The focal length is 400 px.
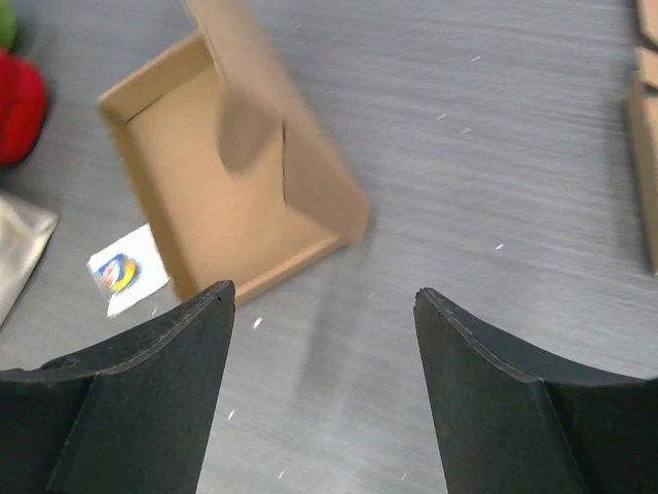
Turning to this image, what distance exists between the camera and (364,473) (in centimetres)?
24.4

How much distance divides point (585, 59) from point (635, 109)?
55 millimetres

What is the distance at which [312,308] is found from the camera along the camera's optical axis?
10.92 inches

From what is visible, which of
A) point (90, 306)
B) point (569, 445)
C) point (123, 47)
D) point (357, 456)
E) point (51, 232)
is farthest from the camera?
point (123, 47)

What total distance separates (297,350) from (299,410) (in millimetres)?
38

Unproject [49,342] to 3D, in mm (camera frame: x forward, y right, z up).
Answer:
(301, -212, -72)

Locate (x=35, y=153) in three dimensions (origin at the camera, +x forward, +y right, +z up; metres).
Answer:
(0.354, -0.263, 0.082)

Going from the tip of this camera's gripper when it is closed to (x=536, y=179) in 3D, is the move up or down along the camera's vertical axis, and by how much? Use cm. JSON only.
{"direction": "up", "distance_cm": 6.4}

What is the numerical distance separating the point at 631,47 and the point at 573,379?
338 millimetres

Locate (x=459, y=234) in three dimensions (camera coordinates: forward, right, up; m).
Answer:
(0.276, 0.088, 0.009)

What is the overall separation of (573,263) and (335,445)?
191 mm

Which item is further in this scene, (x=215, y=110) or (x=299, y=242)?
(x=215, y=110)

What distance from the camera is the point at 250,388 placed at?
26.9 cm

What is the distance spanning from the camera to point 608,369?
0.239m

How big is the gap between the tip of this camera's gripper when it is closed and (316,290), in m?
0.132

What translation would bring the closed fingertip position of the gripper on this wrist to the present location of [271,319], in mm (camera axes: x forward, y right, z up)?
(130, -38, -33)

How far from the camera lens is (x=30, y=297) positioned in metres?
0.315

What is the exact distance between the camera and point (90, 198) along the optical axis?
332 millimetres

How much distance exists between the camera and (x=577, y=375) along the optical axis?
0.069 metres

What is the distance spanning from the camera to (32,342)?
303mm

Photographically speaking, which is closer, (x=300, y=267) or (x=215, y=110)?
(x=300, y=267)

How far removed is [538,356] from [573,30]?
325 millimetres

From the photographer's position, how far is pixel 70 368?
2.80 inches

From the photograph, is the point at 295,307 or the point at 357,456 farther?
the point at 295,307

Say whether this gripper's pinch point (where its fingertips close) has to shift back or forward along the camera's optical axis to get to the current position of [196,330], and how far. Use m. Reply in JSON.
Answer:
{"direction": "back", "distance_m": 0.040}

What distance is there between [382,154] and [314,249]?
91mm

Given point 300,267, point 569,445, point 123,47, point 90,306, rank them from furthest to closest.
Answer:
point 123,47, point 90,306, point 300,267, point 569,445
